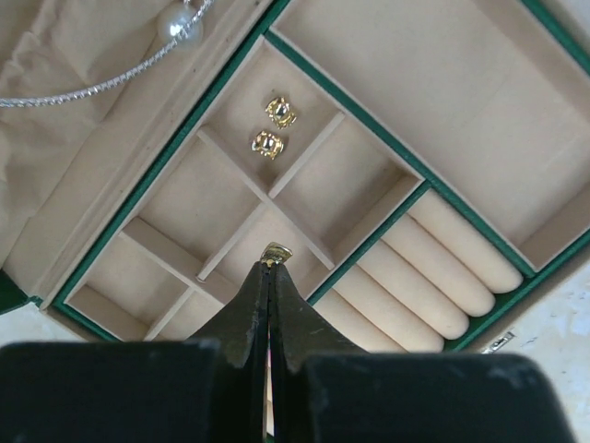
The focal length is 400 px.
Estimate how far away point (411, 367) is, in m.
0.032
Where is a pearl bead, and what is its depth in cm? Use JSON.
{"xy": [178, 17], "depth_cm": 12.8}
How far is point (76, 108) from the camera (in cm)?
12.5
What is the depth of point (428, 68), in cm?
16.0
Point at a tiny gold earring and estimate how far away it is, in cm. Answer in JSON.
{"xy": [267, 142], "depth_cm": 16.8}
